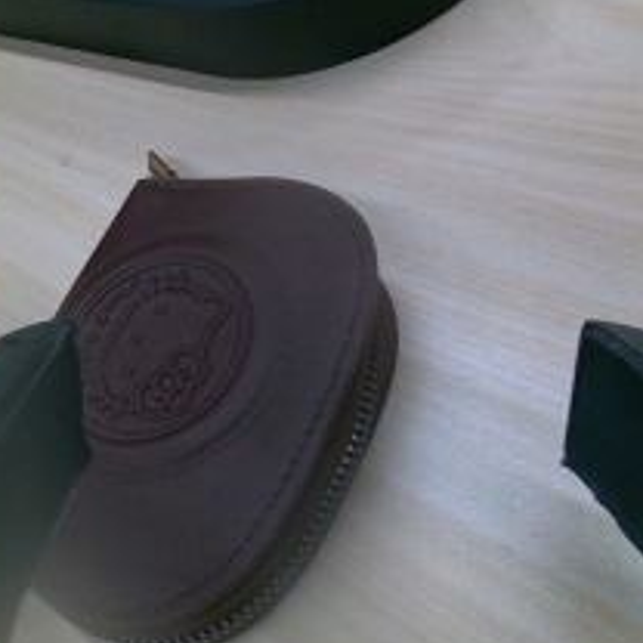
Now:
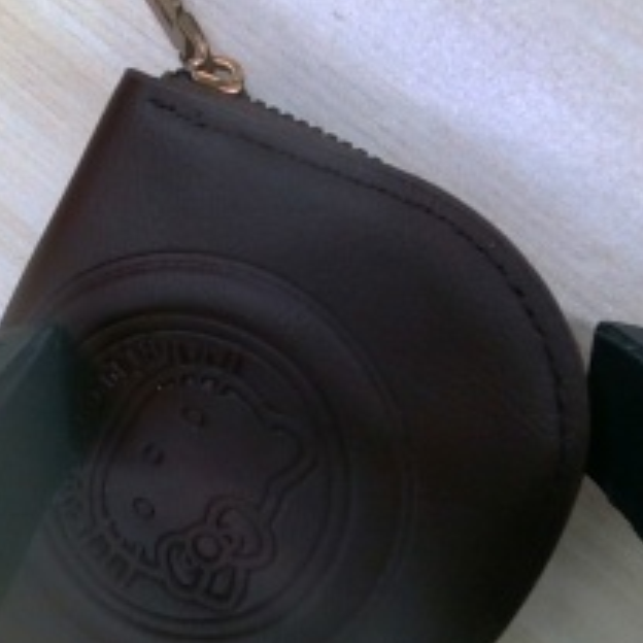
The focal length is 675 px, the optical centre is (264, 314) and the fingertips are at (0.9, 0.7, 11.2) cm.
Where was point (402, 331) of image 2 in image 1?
[275, 234]
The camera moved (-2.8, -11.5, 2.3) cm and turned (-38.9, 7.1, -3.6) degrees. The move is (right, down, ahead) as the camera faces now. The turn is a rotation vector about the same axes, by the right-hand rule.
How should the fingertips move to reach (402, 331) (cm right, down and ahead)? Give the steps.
Match in image 1: (275, 234)
Lens distortion: small
With the camera's turn undone = (275, 234) rotated by (38.9, -7.1, 3.6) degrees = (200, -382)
Disparity in y = -382 - 331 = -713 px
Pixels from centre = -382 - 314 = -696 px
Depth = (focal length * move down - pixels from centre * move ahead) / disparity = (675 * (-11.5) - (-696) * 2.3) / (-713) = (-7762.5 - (-1600.8)) / (-713) = -6161.7 / (-713) = 8.6 cm
Right of the camera = (x - centre x) * depth / focal length = (402 - 264) * 8.6 / 675 = 1.8 cm
Down from the camera = (y - centre y) * depth / focal length = (331 - 314) * 8.6 / 675 = 0.2 cm
Offset = (right, down, depth) - fingertips = (1.8, 0.2, 8.6) - (0.9, 0.7, 11.2) = (0.9, -0.5, -2.6) cm
If I closed now, would that point be between the fingertips? maybe
